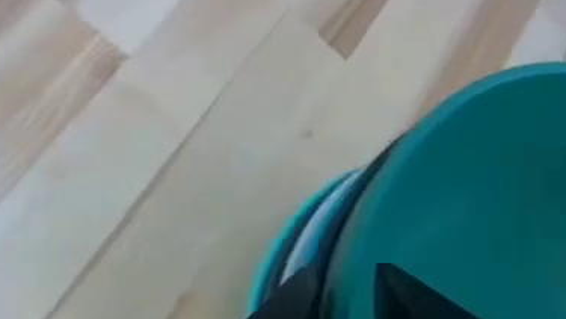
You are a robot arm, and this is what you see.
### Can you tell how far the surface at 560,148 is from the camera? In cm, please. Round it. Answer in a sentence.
In camera coordinates, the surface at 560,148 has a depth of 14 cm.

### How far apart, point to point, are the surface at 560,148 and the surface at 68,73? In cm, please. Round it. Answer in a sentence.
As the crow flies, the surface at 560,148 to the surface at 68,73 is 20 cm.

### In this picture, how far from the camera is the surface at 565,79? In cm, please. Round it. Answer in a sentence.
The surface at 565,79 is at a depth of 12 cm.

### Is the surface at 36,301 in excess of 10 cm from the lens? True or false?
True.

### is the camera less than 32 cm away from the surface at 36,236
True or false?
True.

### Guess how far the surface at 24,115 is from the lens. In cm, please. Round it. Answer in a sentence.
Measured from the camera, the surface at 24,115 is 22 cm away.

